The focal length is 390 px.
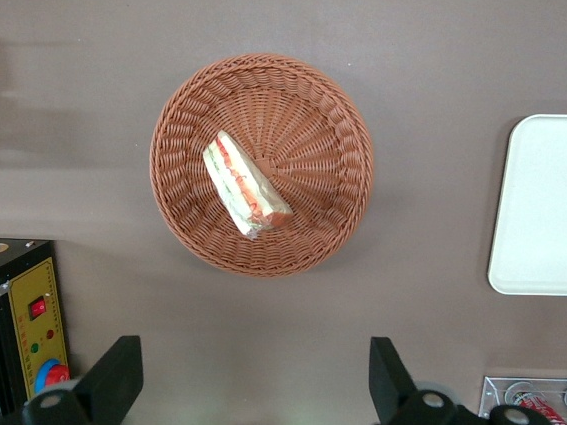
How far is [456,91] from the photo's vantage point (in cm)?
52.2

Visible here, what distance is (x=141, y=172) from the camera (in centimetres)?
57.0

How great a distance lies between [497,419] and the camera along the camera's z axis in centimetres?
9.3

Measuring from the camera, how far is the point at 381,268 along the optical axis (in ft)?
1.932

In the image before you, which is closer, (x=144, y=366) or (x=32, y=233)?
(x=32, y=233)

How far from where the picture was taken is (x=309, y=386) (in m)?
0.645

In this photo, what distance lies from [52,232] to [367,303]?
19.74 inches

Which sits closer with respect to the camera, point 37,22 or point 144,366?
point 37,22

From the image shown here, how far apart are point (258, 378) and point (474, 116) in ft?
1.720

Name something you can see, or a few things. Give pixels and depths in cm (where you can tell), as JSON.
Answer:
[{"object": "basket", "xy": [261, 164]}, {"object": "sandwich", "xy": [246, 183], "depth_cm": 46.4}]

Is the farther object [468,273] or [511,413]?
[468,273]

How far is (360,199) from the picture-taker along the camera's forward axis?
51.0cm

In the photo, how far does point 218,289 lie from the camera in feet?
2.002

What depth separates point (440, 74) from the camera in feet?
1.699

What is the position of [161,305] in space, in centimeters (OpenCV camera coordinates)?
(-19.6, 15.0, 62.2)

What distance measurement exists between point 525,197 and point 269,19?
17.11 inches

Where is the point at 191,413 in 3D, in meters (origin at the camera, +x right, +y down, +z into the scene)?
(-0.161, 0.351, 0.671)

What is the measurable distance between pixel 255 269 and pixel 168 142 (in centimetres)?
20.8
